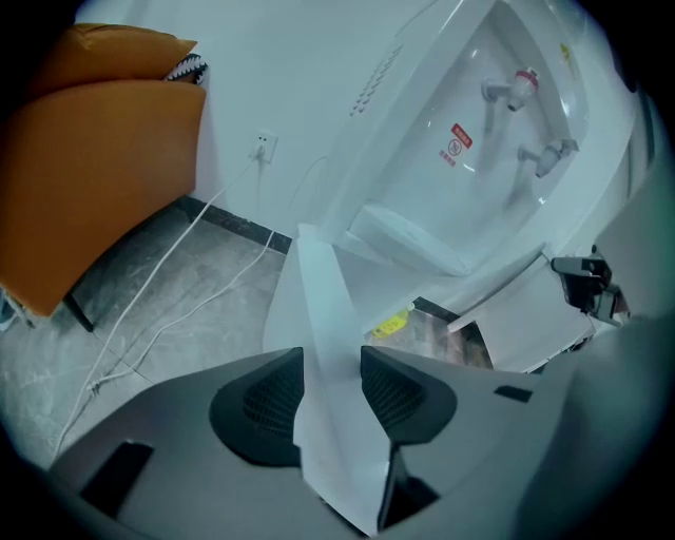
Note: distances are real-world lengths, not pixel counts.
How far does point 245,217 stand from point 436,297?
1017 millimetres

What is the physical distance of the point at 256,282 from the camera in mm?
511

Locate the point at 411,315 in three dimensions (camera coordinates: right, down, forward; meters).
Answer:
(0.425, 0.259, 0.828)

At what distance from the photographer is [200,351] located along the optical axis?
1.043 feet

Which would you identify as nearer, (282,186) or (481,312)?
(282,186)

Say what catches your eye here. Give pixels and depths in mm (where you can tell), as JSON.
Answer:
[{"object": "wall socket", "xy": [265, 143], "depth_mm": 367}, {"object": "orange chair", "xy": [96, 157]}]

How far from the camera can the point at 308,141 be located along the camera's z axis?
365 millimetres

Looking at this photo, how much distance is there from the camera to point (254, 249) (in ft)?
1.915

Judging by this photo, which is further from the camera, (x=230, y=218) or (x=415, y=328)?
(x=415, y=328)

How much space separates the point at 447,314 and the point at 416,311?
0.917 feet

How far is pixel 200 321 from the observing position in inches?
14.15

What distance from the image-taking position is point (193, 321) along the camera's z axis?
0.348 meters

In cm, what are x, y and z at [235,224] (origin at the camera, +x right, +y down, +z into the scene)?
(-40.1, -18.4, 55.8)

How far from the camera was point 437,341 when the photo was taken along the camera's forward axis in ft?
2.677

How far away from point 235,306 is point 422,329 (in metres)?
0.913

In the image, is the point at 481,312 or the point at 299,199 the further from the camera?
the point at 481,312

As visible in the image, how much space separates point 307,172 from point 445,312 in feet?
3.574

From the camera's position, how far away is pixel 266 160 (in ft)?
1.318
